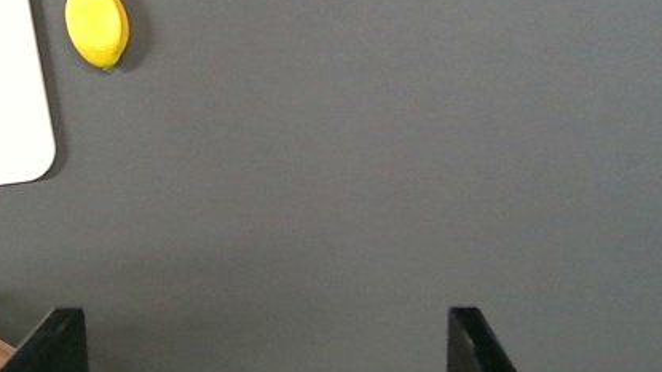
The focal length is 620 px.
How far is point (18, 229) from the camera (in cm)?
65.7
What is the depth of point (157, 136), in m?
0.645
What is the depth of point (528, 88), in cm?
63.6
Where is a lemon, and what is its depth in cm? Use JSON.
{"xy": [94, 11], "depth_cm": 59.2}
